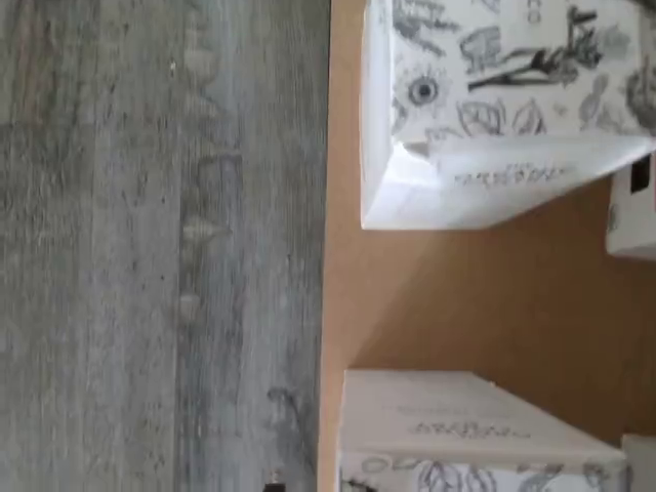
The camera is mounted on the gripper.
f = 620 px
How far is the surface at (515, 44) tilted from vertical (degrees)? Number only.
84
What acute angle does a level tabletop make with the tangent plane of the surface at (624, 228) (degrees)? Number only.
89
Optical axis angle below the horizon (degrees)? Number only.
85
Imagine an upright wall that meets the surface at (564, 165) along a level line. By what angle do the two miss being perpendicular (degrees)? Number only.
82
